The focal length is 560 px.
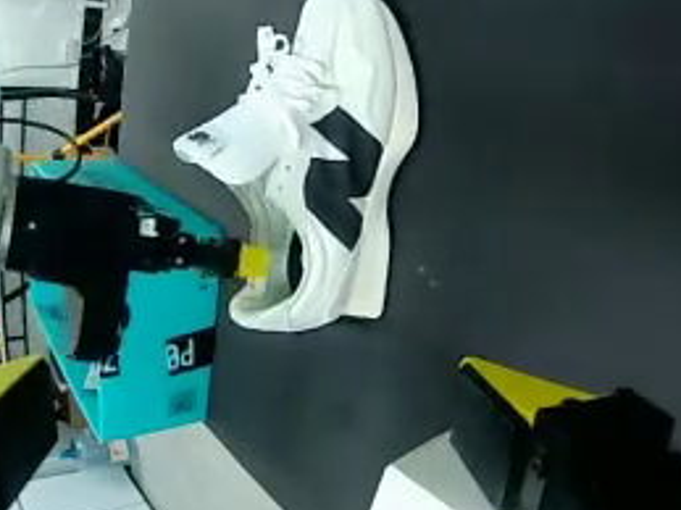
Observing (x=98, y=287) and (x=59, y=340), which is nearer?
(x=98, y=287)

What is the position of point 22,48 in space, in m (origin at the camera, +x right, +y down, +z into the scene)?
(-1.863, -1.193, 2.712)

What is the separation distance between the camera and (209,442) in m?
2.413

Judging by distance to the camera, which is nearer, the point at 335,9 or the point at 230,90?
the point at 335,9

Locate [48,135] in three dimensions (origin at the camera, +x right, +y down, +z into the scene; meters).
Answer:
(-1.765, -0.700, 2.976)

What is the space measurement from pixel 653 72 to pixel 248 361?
52.6cm

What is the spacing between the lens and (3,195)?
0.883 feet

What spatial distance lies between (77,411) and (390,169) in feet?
11.237

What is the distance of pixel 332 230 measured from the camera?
0.412 m

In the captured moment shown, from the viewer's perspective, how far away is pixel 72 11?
284.7cm

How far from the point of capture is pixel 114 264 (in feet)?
1.037

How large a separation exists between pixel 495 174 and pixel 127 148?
697mm

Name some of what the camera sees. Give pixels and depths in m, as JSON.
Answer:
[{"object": "shoe", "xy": [314, 148], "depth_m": 0.395}]

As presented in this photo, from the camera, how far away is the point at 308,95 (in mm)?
389

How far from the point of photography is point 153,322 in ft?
2.066

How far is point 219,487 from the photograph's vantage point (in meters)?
2.399

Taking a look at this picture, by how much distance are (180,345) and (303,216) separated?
346 millimetres

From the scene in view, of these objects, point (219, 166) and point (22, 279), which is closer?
point (219, 166)
